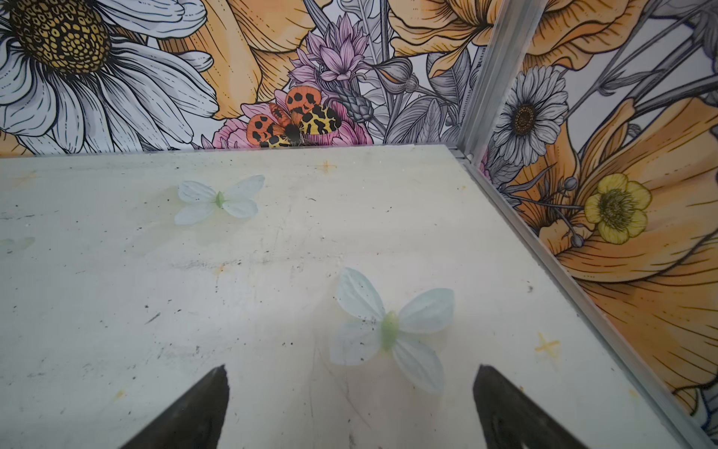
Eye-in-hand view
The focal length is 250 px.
Which direction, left or right, aligns the end effector with the printed butterfly at (388, 330)?
1) right 2) left
1

How far must the end effector move forward until its tips are level with the printed butterfly at (388, 330)?
1) 6 inches 2) 3 inches 3) 9 inches 4) 2 inches
2

